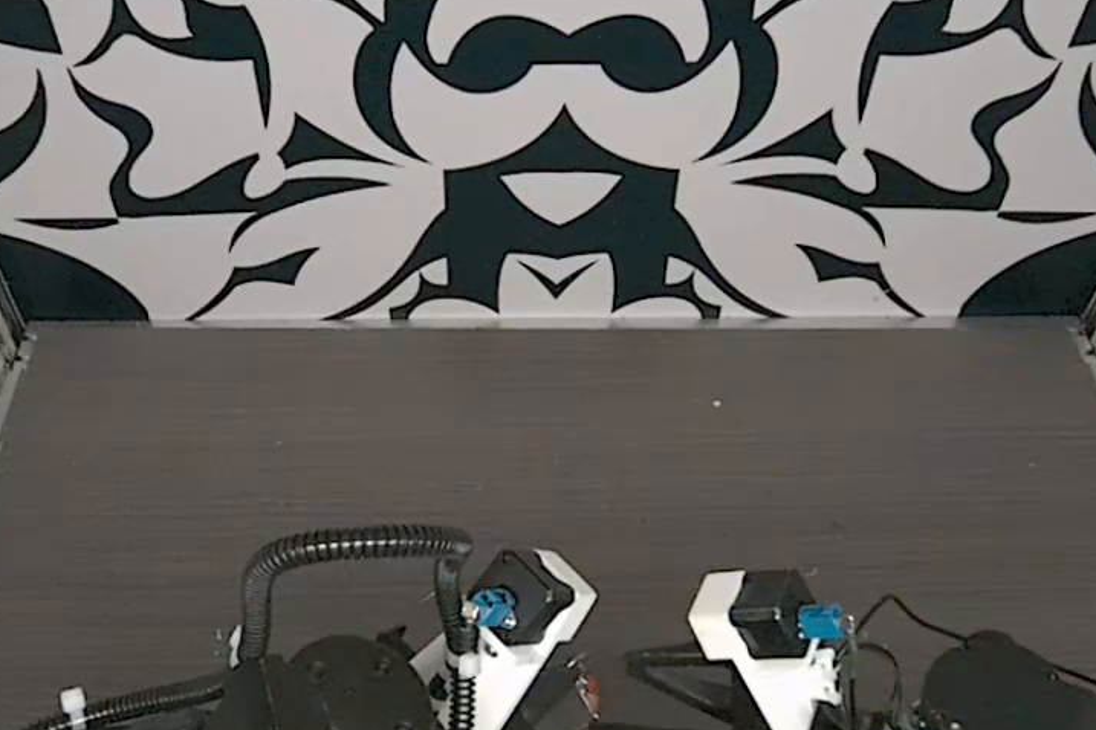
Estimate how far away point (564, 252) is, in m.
1.203
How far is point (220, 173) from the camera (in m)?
1.136
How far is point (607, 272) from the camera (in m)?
1.228
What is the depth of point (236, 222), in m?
1.181
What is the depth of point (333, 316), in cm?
127.0
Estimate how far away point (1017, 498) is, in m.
1.113
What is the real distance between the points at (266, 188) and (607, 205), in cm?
34.0
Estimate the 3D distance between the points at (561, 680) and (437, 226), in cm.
71.2
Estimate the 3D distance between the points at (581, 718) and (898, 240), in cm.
79.4
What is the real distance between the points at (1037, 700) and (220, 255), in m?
0.948
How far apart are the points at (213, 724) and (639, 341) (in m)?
0.912
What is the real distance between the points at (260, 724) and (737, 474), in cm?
79.9
